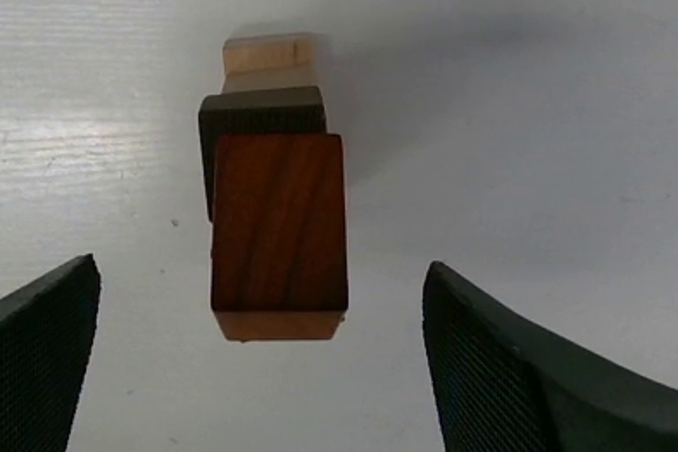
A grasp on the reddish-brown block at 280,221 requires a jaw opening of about 3.0 centimetres.
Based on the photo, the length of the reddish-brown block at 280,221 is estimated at 4.9 centimetres.
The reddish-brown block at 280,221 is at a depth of 15.2 centimetres.
